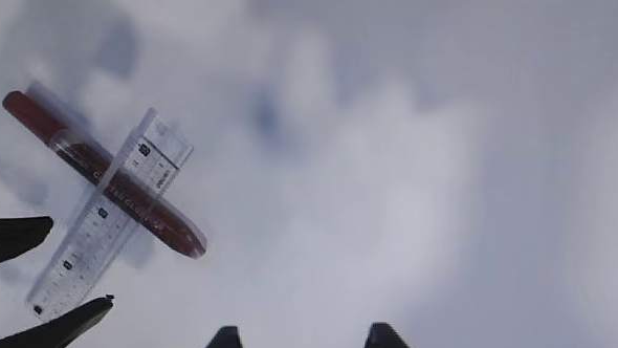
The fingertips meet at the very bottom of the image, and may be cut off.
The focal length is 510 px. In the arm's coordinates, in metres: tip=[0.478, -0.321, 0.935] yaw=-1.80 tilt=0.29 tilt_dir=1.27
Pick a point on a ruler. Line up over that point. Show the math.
Ruler: at (152, 156)
Going straight down, the gripper lands at: (379, 175)
Gap right in the picture: about -0.107 m
Gap up in the picture: about 0.006 m
Picture right, in the arm's axes = (cos(yaw), sin(yaw)) = (cos(-1.80), sin(-1.80)) = (-0.227, -0.974)
Picture up, in the arm's axes = (-sin(yaw), cos(yaw)) = (0.974, -0.227)
Move = gap right * picture right + gap up * picture up = -0.107 * (-0.227, -0.974) + 0.006 * (0.974, -0.227) = (0.030, 0.103) m
Goal = tip + move = (0.478, -0.321) + (0.030, 0.103) = (0.508, -0.218) m
Distance to move = sqrt(0.030^2 + 0.103^2) = 0.107 m
Lined up before moving (within 0.02 m)? 0.107 >= 0.02, so no
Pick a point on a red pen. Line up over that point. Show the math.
Red pen: at (167, 222)
Going straight down, the gripper lands at: (379, 175)
Gap right in the picture: about -0.108 m
Gap up in the picture: about -0.032 m
Picture right, in the arm's axes = (cos(yaw), sin(yaw)) = (cos(-1.80), sin(-1.80)) = (-0.227, -0.974)
Picture up, in the arm's axes = (-sin(yaw), cos(yaw)) = (0.974, -0.227)
Move = gap right * picture right + gap up * picture up = -0.108 * (-0.227, -0.974) + (-0.032) * (0.974, -0.227) = (-0.007, 0.112) m
Goal = tip + move = (0.478, -0.321) + (-0.007, 0.112) = (0.471, -0.209) m
Distance to move = sqrt((-0.007)^2 + 0.112^2) = 0.112 m
Lined up before moving (within 0.02 m)? 0.112 >= 0.02, so no
